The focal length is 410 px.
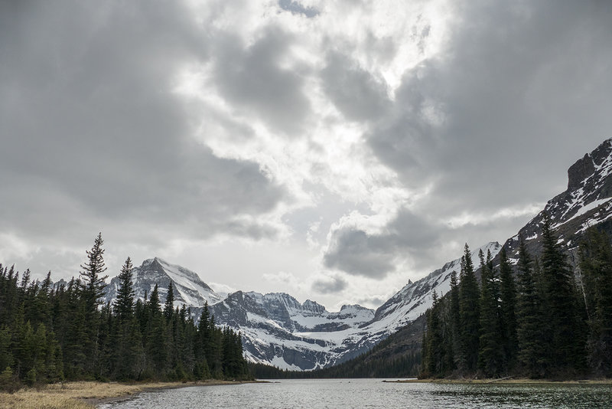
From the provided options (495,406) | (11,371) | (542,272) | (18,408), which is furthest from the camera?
(542,272)

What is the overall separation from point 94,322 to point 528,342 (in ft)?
236

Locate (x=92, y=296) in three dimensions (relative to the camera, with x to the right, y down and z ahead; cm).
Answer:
(-3938, 1698, 7512)

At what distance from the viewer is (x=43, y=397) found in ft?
112

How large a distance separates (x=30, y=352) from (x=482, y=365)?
7386 centimetres

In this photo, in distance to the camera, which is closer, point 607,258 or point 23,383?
point 23,383

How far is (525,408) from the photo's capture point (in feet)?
94.3

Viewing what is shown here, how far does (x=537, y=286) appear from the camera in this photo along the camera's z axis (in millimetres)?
66562

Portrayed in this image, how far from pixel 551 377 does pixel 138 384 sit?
69060 mm

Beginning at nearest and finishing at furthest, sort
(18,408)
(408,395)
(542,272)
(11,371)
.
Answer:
(18,408), (11,371), (408,395), (542,272)

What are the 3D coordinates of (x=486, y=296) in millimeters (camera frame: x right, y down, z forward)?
(34181, 17416, 77062)

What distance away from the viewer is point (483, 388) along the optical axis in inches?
2183

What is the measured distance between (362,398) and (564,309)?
3476 cm

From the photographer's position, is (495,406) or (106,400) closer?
(495,406)

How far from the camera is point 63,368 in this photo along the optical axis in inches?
2496

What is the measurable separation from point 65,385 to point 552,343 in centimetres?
6945

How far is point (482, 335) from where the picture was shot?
75250 mm

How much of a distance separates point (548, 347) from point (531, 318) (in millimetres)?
4570

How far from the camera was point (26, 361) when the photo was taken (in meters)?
51.3

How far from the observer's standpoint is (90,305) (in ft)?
244

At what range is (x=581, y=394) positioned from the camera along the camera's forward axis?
3738 centimetres

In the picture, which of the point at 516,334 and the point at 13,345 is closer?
the point at 13,345

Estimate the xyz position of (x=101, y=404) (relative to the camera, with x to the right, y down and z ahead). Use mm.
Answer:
(-19346, 18912, 38562)
